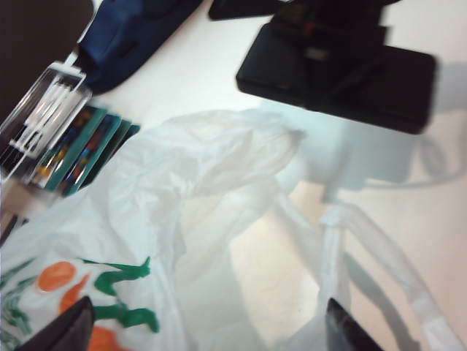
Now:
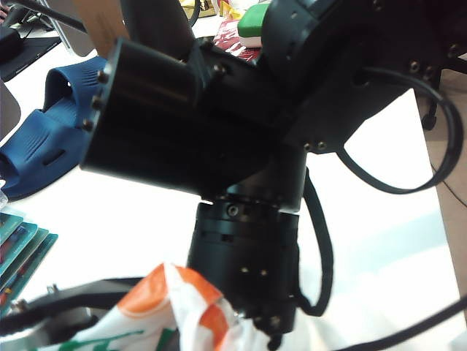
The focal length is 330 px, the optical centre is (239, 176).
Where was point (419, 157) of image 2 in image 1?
out of view
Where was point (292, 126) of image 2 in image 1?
out of view
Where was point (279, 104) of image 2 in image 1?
out of view
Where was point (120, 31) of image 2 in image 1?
out of view
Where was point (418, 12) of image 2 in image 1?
out of view
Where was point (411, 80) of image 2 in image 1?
moved
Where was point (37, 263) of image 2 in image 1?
hidden
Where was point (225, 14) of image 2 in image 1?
out of view
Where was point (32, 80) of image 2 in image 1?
out of view
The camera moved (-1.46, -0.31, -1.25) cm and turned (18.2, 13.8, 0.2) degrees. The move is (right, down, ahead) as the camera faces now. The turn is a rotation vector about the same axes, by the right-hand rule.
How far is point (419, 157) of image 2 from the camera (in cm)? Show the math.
Same point in image 1: out of view, so can't triangulate
Depth ≈ 41.9 cm
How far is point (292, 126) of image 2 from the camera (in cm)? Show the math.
Same point in image 1: out of view, so can't triangulate
Depth ≈ 15.4 cm
